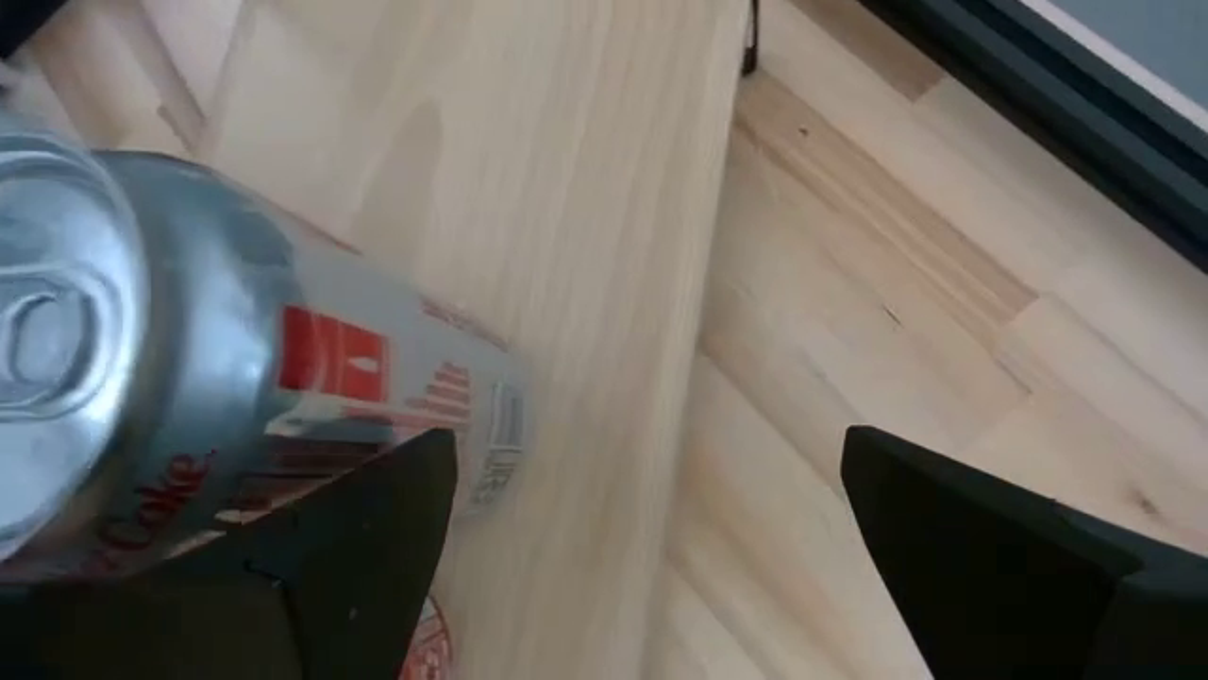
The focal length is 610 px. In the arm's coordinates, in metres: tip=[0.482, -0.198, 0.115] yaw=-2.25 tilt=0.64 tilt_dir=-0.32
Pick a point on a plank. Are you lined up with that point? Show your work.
Plank: pixel (487, 133)
Spot straight below the gripper: (709, 469)
Gap right in the image ≈ -0.065 m
Gap up in the image ≈ 0.109 m
Image right, in the arm's axes = (cos(yaw), sin(yaw)) = (cos(-2.25), sin(-2.25)) = (-0.628, -0.778)
Image up, in the arm's axes = (-sin(yaw), cos(yaw)) = (0.778, -0.628)
Move = gap right × image right + gap up × image up = -0.065 × (-0.628, -0.778) + 0.109 × (0.778, -0.628) = (0.126, -0.018) m
Target = tip + move = (0.482, -0.198) + (0.126, -0.018) = (0.608, -0.216) m
Length of the move = √(0.126² + (-0.018)²) = 0.127 m
Lined up (within 0.02 m)? 0.127 ≥ 0.02, so no
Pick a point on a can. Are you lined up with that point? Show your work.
Can: pixel (229, 361)
Spot straight below the gripper: (709, 469)
Gap right in the image ≈ -0.040 m
Gap up in the image ≈ 0.007 m
Image right, in the arm's axes = (cos(yaw), sin(yaw)) = (cos(-2.25), sin(-2.25)) = (-0.628, -0.778)
Image up, in the arm's axes = (-sin(yaw), cos(yaw)) = (0.778, -0.628)
Move = gap right × image right + gap up × image up = -0.040 × (-0.628, -0.778) + 0.007 × (0.778, -0.628) = (0.031, 0.027) m
Target = tip + move = (0.482, -0.198) + (0.031, 0.027) = (0.513, -0.171) m
Length of the move = √(0.031² + 0.027²) = 0.041 m
Lined up (within 0.02 m)? 0.041 ≥ 0.02, so no
